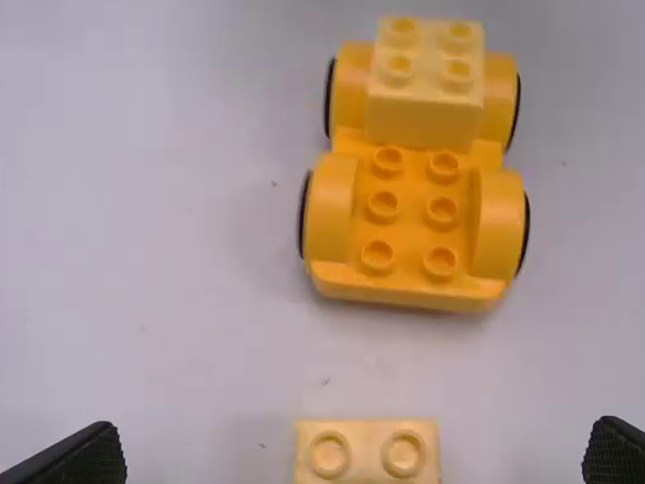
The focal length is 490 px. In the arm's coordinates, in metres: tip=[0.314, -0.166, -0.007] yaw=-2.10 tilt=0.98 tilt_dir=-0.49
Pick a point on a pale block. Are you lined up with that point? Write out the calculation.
Pale block: pixel (425, 84)
Going straight down, the gripper lands at: (359, 457)
Offset right in the picture ~ 0.021 m
Offset up in the picture ~ 0.093 m
Picture right, in the arm's axes = (cos(yaw), sin(yaw)) = (cos(-2.10), sin(-2.10)) = (-0.505, -0.863)
Picture up, in the arm's axes = (-sin(yaw), cos(yaw)) = (0.863, -0.505)
Move = offset right * picture right + offset up * picture up = 0.021 * (-0.505, -0.863) + 0.093 * (0.863, -0.505) = (0.070, -0.065) m
Goal = tip + move = (0.314, -0.166) + (0.070, -0.065) = (0.384, -0.231) m
Length of the move = sqrt(0.070**2 + (-0.065)**2) = 0.096 m
Lined up (within 0.02 m)? 0.096 >= 0.02, so no
